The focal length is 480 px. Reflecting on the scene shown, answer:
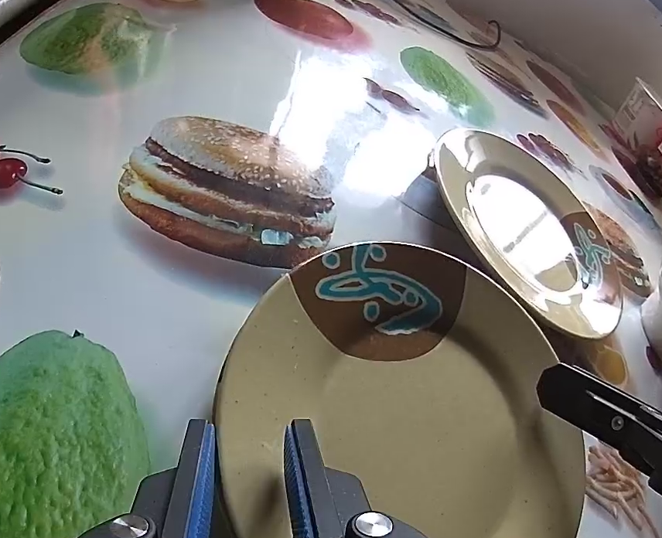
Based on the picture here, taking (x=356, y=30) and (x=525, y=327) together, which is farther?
(x=356, y=30)

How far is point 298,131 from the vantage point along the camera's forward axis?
0.796 feet

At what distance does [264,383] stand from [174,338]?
0.138 feet

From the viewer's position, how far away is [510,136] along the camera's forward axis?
1.173ft

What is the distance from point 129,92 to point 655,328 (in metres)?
0.367

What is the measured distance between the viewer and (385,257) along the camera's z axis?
0.563 feet

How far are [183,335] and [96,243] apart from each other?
1.93 inches

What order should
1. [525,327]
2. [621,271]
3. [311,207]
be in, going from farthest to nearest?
[621,271], [311,207], [525,327]

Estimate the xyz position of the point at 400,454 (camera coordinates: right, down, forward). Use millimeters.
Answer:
(24, 59, 144)

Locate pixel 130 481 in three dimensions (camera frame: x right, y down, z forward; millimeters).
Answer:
(-57, 62, 120)

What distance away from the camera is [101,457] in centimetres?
12.0

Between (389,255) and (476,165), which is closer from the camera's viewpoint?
(389,255)

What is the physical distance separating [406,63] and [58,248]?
303mm

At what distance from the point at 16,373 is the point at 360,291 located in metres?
0.118

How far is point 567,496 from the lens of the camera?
0.150 m

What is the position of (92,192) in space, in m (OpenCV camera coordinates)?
(-0.094, -0.033, 0.172)

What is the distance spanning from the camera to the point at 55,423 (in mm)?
119

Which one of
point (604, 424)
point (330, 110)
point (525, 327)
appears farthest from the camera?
point (330, 110)

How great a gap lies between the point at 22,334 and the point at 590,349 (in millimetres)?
281

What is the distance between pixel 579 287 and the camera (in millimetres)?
257

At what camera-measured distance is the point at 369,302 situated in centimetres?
16.5

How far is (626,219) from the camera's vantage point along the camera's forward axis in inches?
15.42

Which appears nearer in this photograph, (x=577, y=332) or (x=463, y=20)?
(x=577, y=332)
